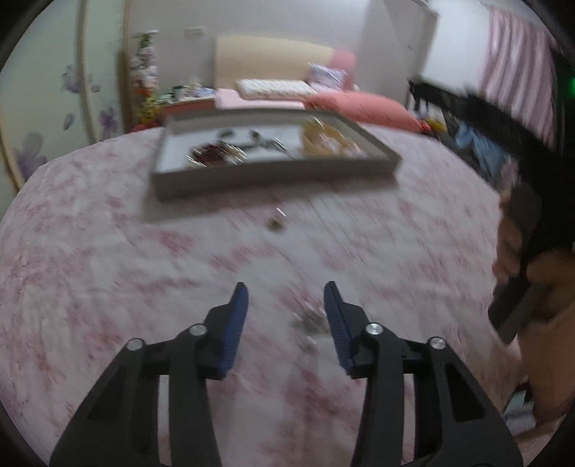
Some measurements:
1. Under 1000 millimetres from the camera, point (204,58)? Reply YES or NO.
NO
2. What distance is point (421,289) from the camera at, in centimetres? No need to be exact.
17 centimetres
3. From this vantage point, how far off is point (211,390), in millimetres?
100 millimetres
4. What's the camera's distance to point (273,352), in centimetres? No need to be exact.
12 centimetres
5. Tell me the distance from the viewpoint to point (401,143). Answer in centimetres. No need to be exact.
44 centimetres
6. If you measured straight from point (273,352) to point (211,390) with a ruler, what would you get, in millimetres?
46 millimetres
